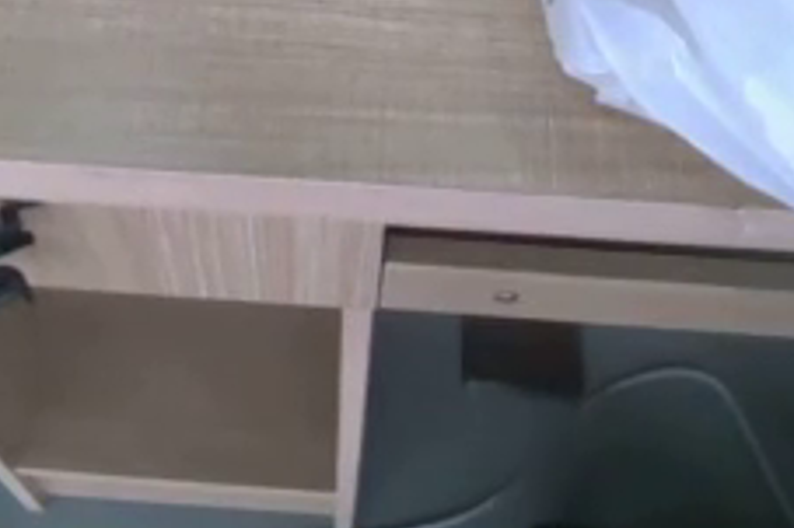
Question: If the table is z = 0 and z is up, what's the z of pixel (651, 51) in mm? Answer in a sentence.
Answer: It's 37 millimetres up.

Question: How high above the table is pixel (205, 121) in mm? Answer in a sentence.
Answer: It's 0 millimetres up.

